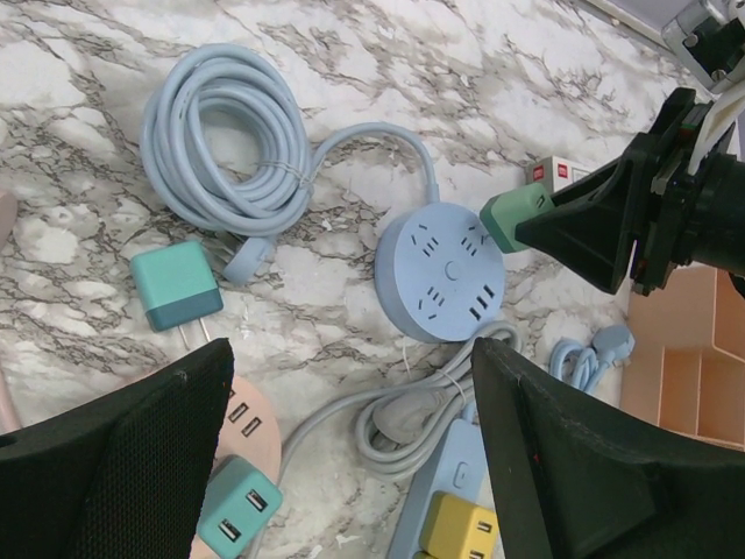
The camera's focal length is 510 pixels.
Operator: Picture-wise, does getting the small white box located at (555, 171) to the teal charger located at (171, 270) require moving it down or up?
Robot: down
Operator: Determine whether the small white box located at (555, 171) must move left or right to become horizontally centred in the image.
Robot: left
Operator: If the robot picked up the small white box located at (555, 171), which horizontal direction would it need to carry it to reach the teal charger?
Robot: left
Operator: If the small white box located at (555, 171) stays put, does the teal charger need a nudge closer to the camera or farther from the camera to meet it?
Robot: farther
